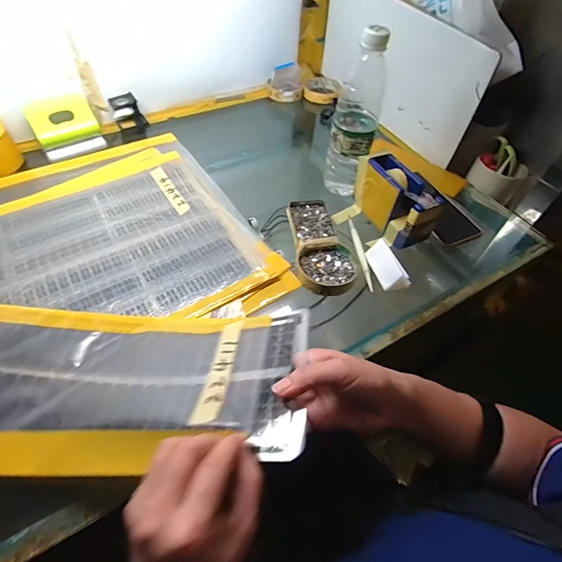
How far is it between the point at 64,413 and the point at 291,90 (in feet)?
2.467

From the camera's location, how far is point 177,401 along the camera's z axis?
324 millimetres

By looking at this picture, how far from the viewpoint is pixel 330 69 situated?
83.3 centimetres

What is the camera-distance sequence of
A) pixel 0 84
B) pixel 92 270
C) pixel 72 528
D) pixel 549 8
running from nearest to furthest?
pixel 72 528, pixel 92 270, pixel 549 8, pixel 0 84

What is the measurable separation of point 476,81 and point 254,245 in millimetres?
419

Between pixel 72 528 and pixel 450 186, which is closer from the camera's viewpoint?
pixel 72 528

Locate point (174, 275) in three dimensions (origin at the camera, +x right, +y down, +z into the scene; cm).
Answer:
(-13.9, -0.7, 45.6)

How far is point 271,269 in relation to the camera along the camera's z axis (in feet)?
1.517

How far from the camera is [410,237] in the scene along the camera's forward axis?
497 millimetres

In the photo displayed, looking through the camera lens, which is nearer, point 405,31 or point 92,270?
point 92,270

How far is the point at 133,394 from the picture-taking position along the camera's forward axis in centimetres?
34.1

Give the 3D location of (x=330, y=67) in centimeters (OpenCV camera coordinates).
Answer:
(11.8, -51.1, 83.2)

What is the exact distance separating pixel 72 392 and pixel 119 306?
0.110 metres

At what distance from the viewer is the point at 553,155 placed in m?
0.673

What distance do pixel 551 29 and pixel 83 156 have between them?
801mm

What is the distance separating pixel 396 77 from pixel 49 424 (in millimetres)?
735

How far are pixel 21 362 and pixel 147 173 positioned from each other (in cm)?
34.7

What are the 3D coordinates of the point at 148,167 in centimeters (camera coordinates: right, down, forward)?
(-22.8, -19.6, 59.8)

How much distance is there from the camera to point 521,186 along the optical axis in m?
0.614

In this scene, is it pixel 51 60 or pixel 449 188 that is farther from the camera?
pixel 51 60

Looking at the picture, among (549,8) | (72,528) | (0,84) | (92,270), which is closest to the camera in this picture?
(72,528)

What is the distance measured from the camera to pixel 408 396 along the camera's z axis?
0.303m

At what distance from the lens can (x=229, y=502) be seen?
242 millimetres
